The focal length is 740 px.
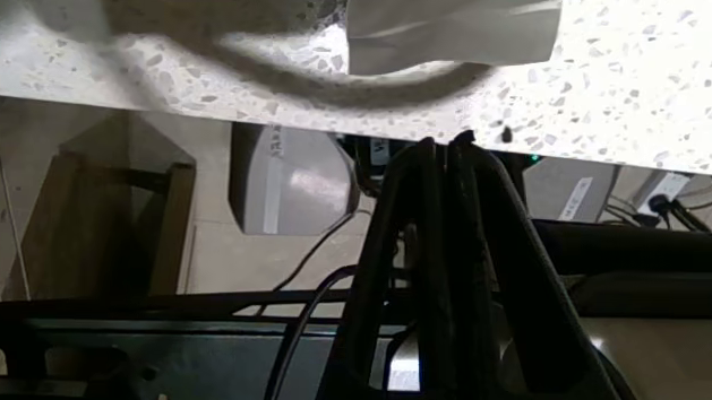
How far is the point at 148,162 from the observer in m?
1.34

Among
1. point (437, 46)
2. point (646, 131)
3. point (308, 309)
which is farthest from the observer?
point (308, 309)

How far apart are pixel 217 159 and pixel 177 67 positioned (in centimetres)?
117.3

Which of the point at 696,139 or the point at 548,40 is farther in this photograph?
the point at 696,139

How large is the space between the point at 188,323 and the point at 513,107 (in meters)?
0.18

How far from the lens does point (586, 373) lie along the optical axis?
8.5cm

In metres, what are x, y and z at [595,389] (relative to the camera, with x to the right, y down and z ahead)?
(0.027, 0.022, 0.083)

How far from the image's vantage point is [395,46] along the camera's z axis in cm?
16.4

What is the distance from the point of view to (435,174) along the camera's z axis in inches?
4.79

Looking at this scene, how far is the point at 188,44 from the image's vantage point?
0.18m

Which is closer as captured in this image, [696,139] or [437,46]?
[437,46]

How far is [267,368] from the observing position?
324 millimetres

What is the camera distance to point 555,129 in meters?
0.21

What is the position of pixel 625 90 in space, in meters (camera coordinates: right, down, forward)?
(0.074, -0.030, 0.198)

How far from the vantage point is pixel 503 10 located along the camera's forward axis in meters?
0.16

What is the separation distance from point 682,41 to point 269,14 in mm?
106

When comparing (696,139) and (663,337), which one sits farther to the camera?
(663,337)

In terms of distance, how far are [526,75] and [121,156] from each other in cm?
120.4

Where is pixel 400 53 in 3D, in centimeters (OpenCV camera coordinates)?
(1.0, -3.3, 16.5)

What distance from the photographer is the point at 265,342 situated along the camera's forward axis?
318 mm

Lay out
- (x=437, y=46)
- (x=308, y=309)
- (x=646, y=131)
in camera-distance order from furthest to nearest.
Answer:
1. (x=308, y=309)
2. (x=646, y=131)
3. (x=437, y=46)
